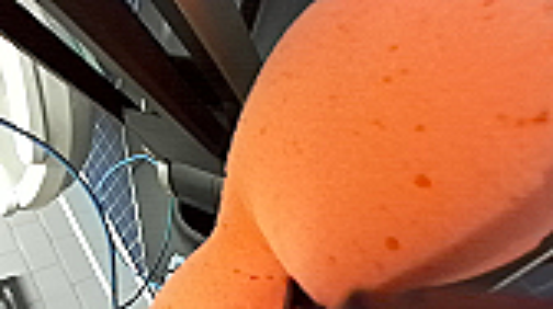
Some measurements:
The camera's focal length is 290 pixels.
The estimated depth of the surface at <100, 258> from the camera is 102.1cm.
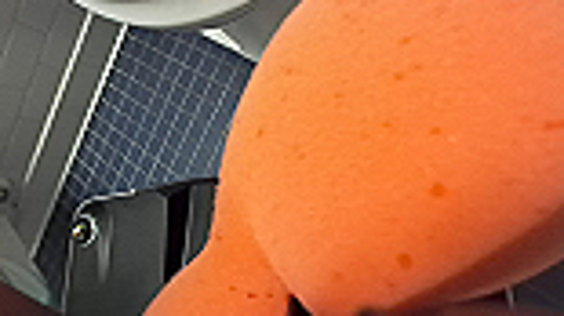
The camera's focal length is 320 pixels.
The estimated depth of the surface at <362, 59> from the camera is 7.0cm.
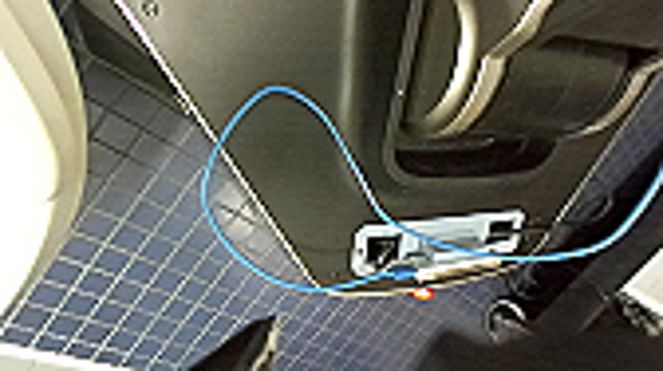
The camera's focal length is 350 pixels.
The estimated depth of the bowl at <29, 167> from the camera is 13.3cm.
